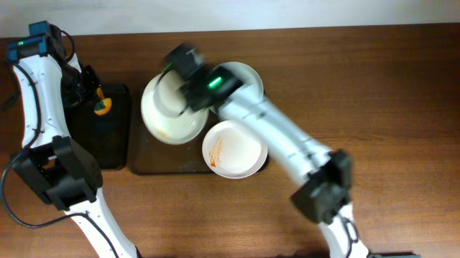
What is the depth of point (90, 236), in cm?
60.3
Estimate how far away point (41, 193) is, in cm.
53.1
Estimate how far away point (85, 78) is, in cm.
75.1
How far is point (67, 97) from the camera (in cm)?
75.6
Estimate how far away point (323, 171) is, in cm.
55.4
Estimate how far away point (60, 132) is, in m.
0.52
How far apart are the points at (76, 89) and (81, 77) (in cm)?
2.9
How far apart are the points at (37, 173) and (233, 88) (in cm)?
33.3
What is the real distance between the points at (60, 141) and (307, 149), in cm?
37.7
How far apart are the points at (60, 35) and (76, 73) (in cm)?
8.7
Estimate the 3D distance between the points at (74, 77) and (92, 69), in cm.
7.0
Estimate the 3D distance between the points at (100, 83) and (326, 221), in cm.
56.9
